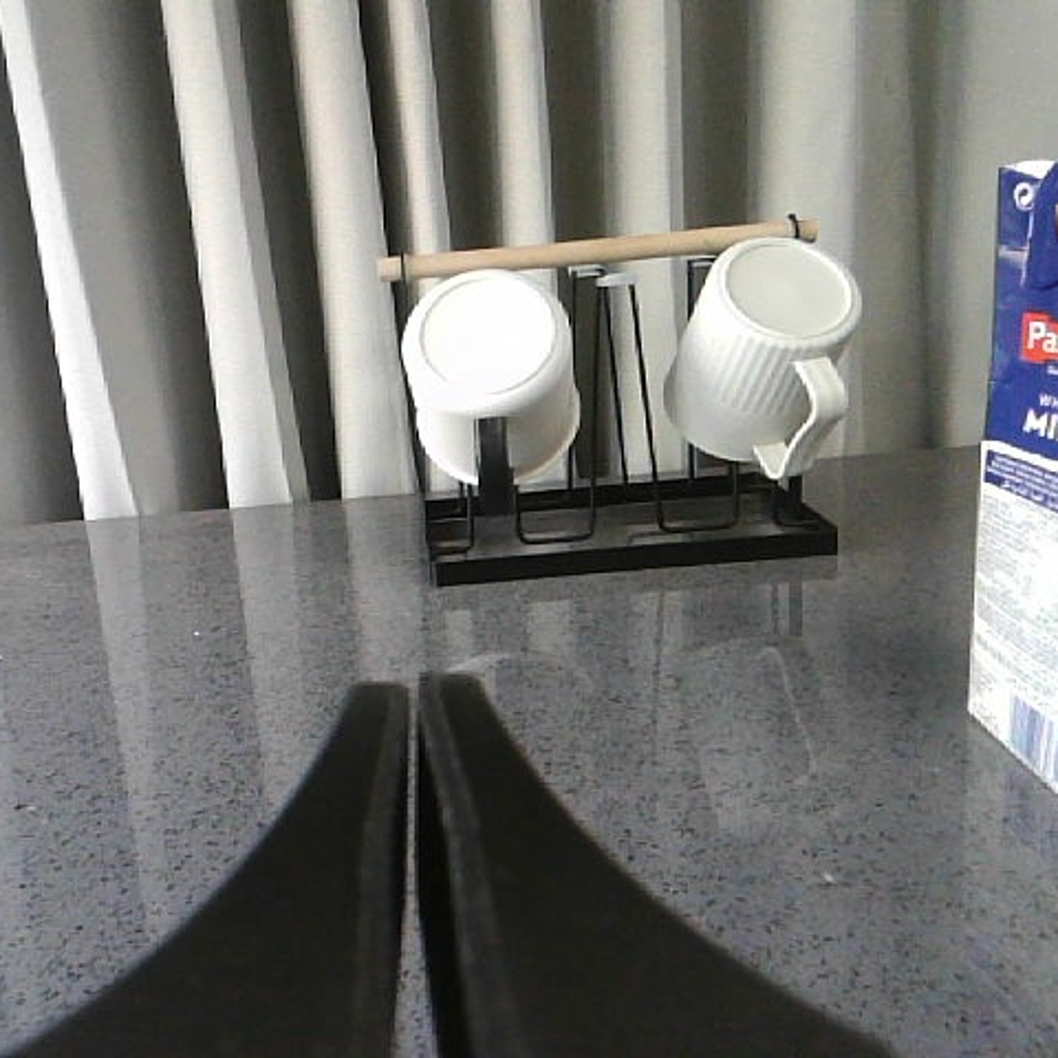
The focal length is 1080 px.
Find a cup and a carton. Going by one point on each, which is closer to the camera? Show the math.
Cup: pixel (752, 391), depth ≈ 54.5 cm
Carton: pixel (1056, 530), depth ≈ 34.8 cm
Comparison: 34.8 < 54.5
Closer to the camera: carton
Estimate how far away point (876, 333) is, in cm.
76.1
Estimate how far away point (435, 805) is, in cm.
9.2
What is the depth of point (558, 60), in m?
0.72
